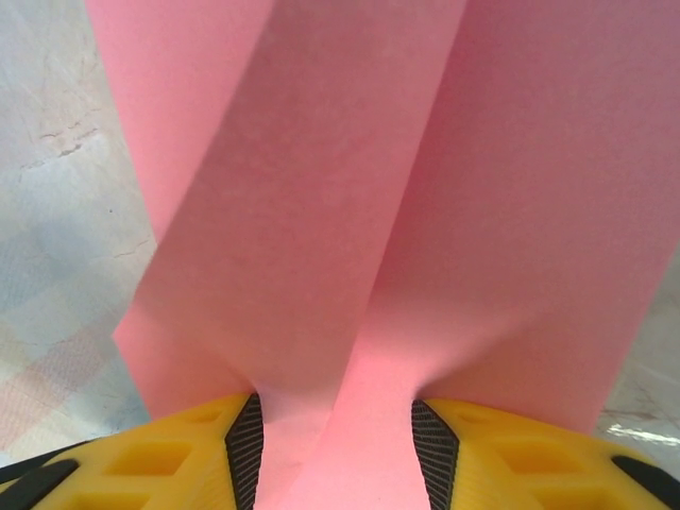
Operator: To aim straight at the pink paper at pixel x=517, y=270, how far up or down in the gripper frame should the gripper travel? In metres, please.
Robot: 0.042 m up in the tool frame.
Operator: Lateral offset, tool tip to the pink paper at pixel x=517, y=270? In metres, please.
Robot: 0.027 m right, roughly.
Operator: What's the depth of the pink paper at pixel x=517, y=270 in this frame? In metres, please.
Robot: 0.065 m.
